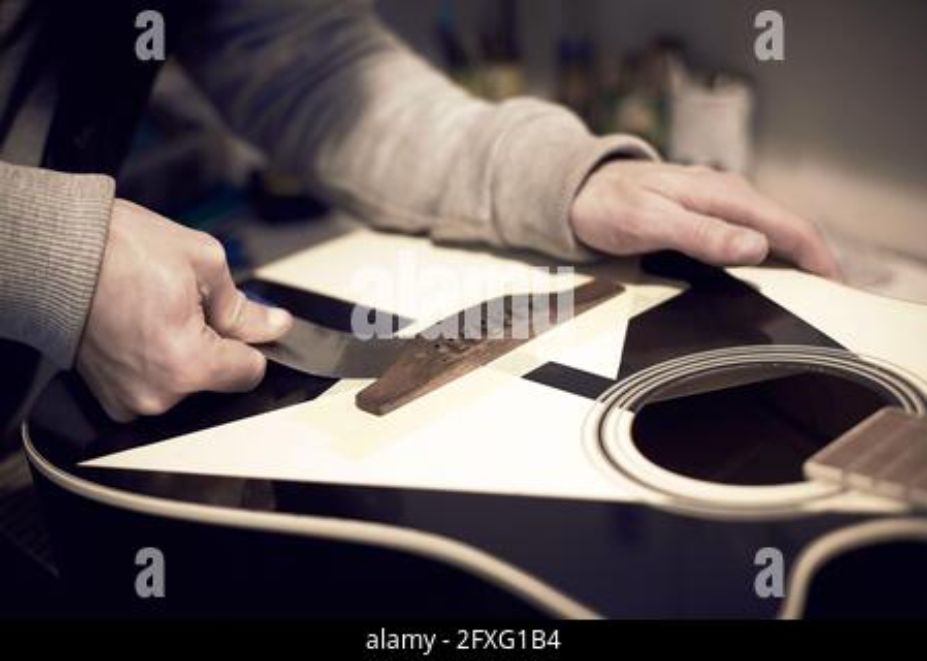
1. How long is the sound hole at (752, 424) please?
It's 106 mm long.
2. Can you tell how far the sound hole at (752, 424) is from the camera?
It's about 602 mm away.
